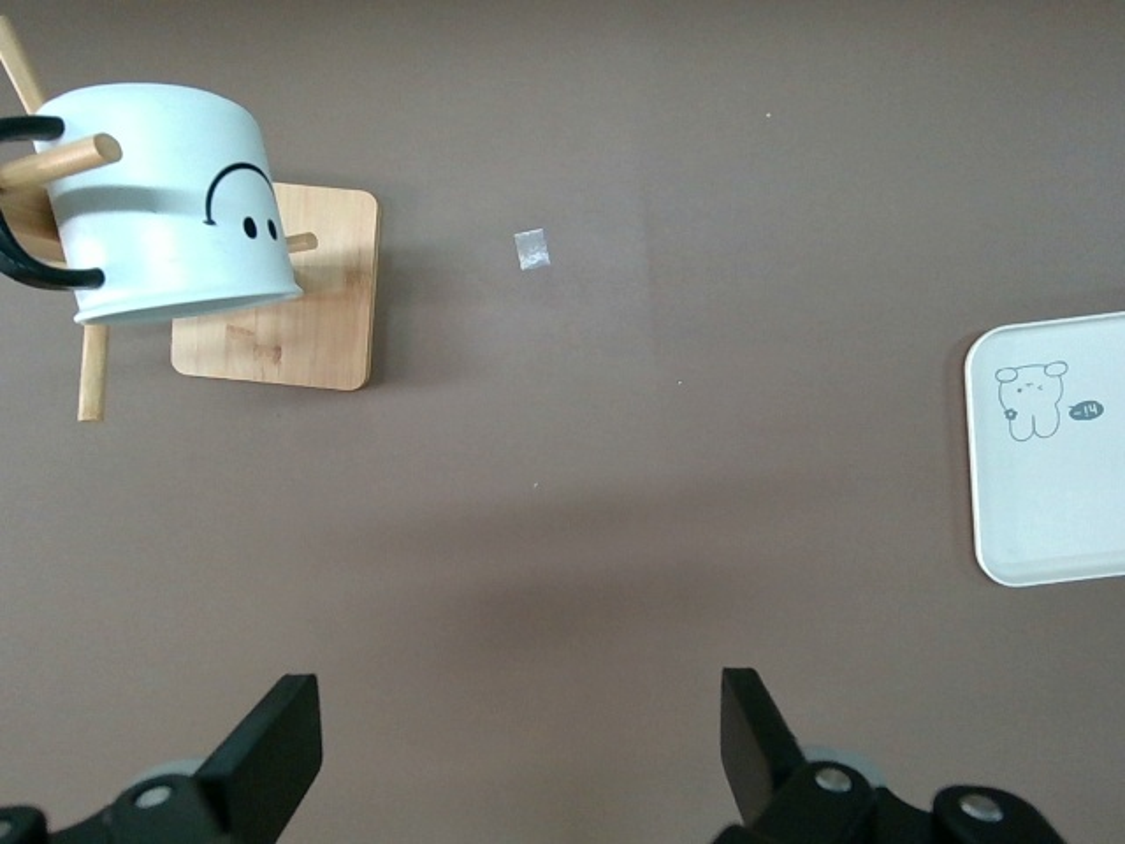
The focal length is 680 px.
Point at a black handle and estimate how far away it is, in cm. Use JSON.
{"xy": [21, 268], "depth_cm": 24.8}
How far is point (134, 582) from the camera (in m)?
0.580
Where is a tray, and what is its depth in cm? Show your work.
Pixel: (1045, 385)
Edge pixels: (1045, 322), (1045, 582)
Apparent size = 582 - 322 = 260 px
Actual size ≈ 21.7 cm
Depth = focal length * actual size / apparent size = 680 * 21.7 / 260 = 56.8 cm
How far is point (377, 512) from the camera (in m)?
0.573
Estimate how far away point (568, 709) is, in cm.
58.7
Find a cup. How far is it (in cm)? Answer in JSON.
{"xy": [169, 229], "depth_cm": 27.3}
